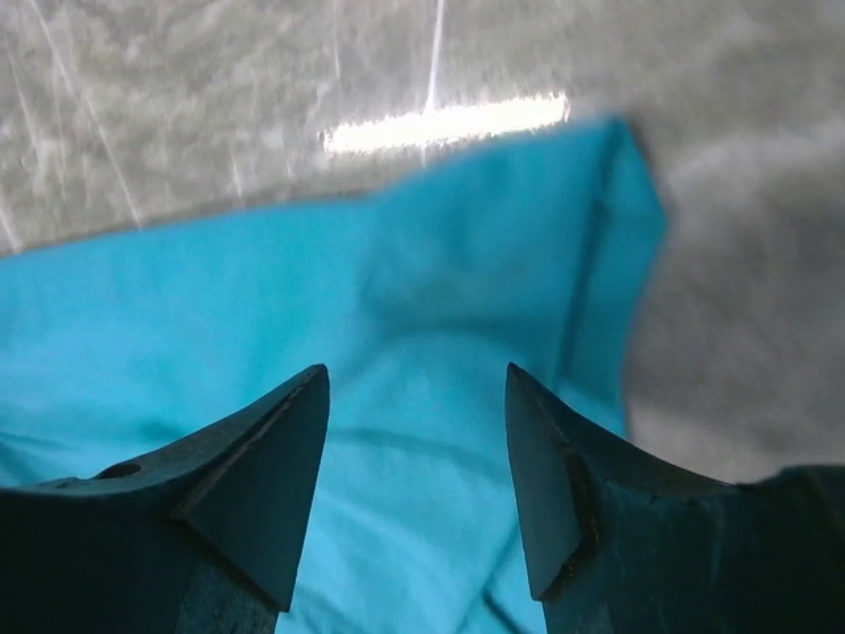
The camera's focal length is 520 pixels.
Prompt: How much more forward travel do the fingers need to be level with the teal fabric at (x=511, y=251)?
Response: I'd say 2.6 cm.

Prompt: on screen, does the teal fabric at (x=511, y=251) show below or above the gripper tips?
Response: The teal fabric at (x=511, y=251) appears above the gripper tips in the photo.

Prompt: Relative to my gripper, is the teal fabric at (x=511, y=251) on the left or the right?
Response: Should be right.

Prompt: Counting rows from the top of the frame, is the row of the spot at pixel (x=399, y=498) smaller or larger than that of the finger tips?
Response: The row number is larger for the spot at pixel (x=399, y=498).

